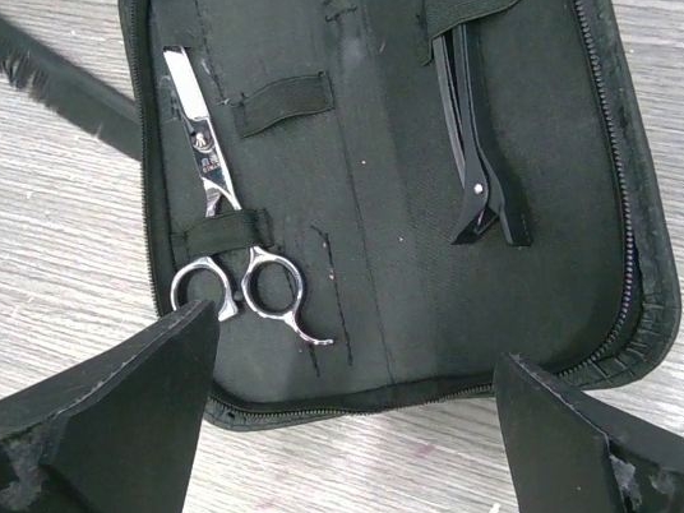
Are the gripper fingertips closer than 6 centimetres to the scissors near (215,176)? True or false?
false

In this wrist-cam shot, is the black zip case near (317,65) on the left or the right side of the fingers? Reply in plain English.
Pretty sure it's left.

If the gripper moves 30 centimetres in the direction it points, is it still short of the black zip case, or not? True or false?
false

Determine how far the end effector tips are from the narrow black comb. Reply in plain English.
Estimated at 22.3 centimetres.

